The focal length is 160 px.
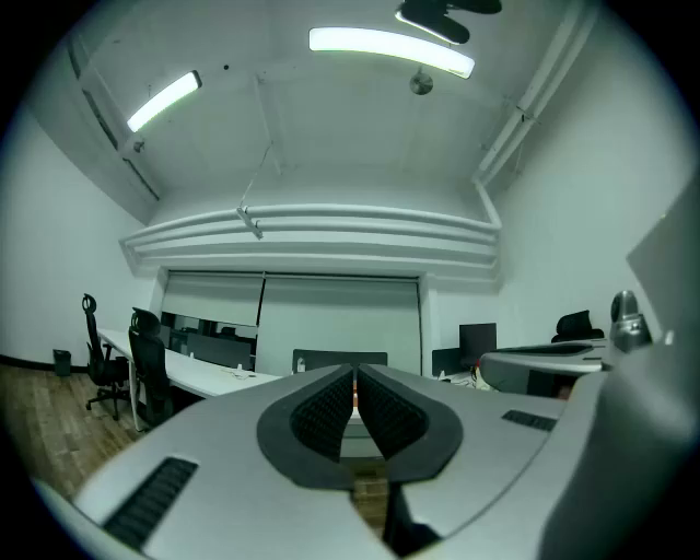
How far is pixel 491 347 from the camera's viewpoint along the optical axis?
128.9 centimetres

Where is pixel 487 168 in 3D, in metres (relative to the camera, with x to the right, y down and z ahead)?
(1.540, -1.310, 1.361)

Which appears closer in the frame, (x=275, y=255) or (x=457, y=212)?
(x=275, y=255)

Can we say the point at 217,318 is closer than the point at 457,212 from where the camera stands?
Yes

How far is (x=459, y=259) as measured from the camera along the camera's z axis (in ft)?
5.91

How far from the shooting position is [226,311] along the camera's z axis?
1718 mm

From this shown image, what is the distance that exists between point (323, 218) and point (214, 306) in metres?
1.74

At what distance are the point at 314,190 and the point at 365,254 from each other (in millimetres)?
1053

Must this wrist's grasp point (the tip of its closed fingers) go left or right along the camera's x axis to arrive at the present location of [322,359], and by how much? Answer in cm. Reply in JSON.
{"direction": "left", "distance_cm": 27.7}

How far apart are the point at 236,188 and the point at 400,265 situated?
2489 mm

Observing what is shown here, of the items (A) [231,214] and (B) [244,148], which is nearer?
(A) [231,214]

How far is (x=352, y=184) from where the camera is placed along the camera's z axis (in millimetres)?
1948

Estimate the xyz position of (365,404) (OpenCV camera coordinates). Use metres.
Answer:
(0.008, 0.080, 0.095)

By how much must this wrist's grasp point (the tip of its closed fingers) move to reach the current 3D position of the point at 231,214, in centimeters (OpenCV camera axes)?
(-108.3, -65.4, 110.0)

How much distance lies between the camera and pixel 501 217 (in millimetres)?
1625

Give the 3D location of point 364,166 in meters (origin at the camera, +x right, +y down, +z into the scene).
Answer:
(0.165, -1.641, 2.055)

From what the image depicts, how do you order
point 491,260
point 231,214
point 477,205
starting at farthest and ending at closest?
point 477,205 > point 491,260 > point 231,214

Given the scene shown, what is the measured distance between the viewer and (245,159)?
1.79 metres

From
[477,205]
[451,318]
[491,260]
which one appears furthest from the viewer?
[477,205]

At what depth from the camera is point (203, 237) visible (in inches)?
64.74

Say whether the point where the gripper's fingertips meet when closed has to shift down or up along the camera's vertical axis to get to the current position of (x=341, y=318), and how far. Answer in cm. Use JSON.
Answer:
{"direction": "down", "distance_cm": 33.3}

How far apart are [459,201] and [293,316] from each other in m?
2.64

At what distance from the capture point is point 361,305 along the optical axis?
1790 millimetres

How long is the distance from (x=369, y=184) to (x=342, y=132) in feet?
2.43

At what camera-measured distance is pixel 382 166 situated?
2.04 metres

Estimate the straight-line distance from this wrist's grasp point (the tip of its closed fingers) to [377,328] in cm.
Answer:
168.6

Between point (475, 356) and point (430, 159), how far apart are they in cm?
243.6
